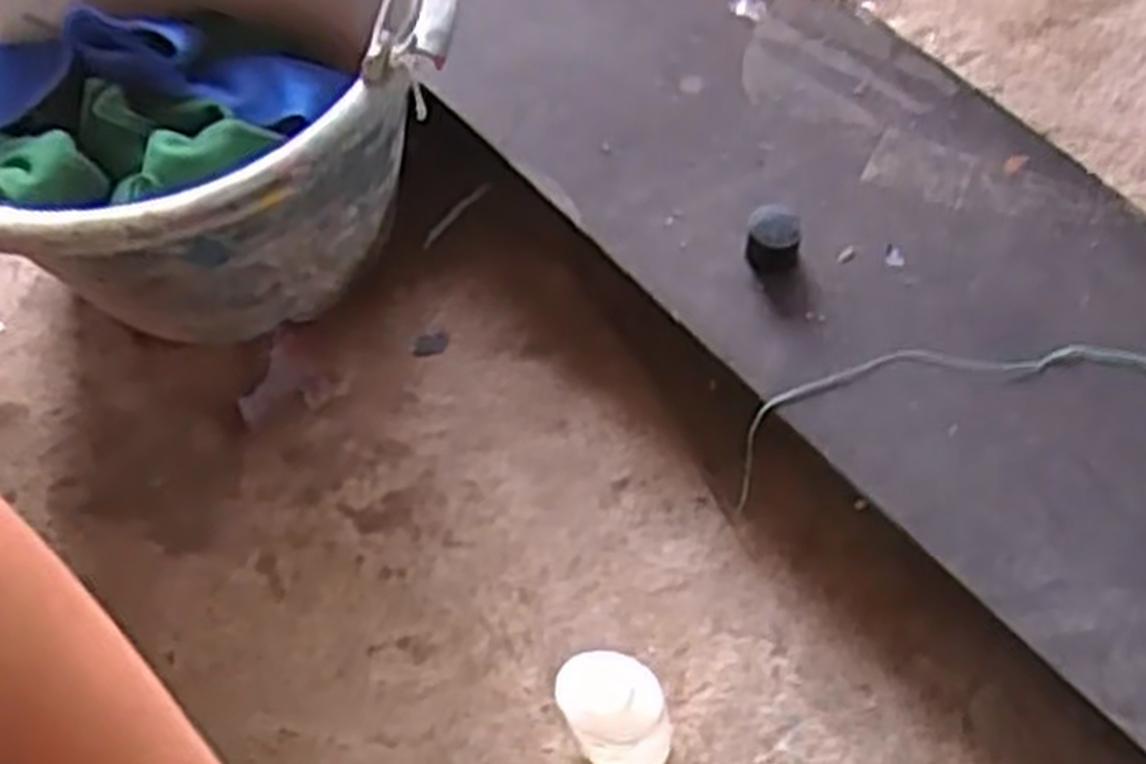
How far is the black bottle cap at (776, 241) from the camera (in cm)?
53.9
